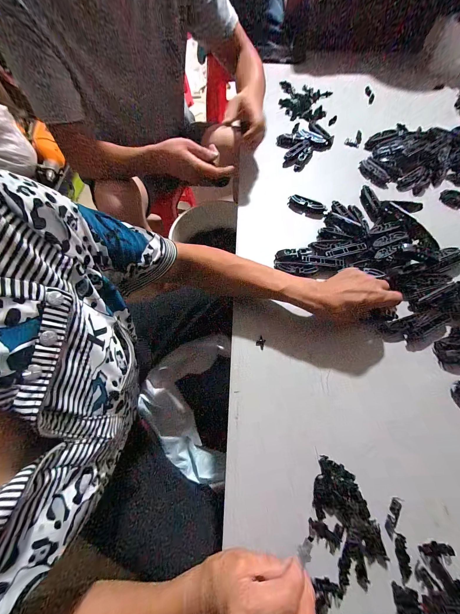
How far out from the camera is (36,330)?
174 millimetres

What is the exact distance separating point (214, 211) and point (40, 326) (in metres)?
0.744

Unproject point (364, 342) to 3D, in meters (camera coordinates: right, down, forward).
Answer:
(0.219, 0.056, 0.370)

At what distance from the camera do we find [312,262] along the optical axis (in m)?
0.414

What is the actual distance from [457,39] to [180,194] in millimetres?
1033

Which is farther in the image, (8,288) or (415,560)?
(415,560)

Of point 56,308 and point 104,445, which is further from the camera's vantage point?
point 104,445

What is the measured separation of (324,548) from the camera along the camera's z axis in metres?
0.271

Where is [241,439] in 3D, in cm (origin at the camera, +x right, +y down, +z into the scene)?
(1.8, 19.0, 33.6)

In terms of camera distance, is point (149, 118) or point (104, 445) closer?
point (104, 445)

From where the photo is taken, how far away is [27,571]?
0.179 metres

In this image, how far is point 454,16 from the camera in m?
0.684

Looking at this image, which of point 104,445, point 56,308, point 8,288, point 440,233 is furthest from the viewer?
point 440,233

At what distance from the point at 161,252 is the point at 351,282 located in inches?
10.39

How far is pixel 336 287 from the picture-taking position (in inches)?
12.88

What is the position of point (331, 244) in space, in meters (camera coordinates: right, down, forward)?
(0.193, -0.119, 0.431)

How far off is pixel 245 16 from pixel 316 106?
3.472ft

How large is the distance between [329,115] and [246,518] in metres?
0.902

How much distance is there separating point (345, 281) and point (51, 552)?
1.351 feet

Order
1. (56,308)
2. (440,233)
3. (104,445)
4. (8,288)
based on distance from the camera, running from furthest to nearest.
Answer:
1. (440,233)
2. (104,445)
3. (56,308)
4. (8,288)

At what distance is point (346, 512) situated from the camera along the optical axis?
0.281 metres

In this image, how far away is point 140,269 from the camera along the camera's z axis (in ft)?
0.913

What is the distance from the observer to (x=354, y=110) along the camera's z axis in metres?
0.612
